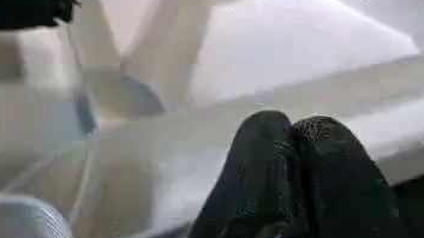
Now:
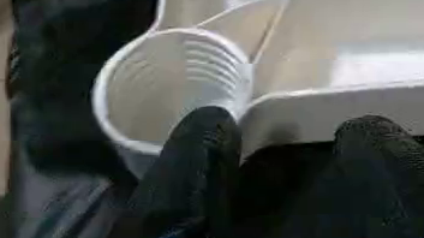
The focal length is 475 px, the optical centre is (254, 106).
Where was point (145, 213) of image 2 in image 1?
on the gripper
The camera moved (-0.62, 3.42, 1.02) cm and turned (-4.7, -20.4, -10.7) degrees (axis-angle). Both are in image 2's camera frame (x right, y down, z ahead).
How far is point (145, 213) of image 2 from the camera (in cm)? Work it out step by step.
In image 1: it moves with the camera, so can't triangulate
Depth by eye ≈ 7.6 cm
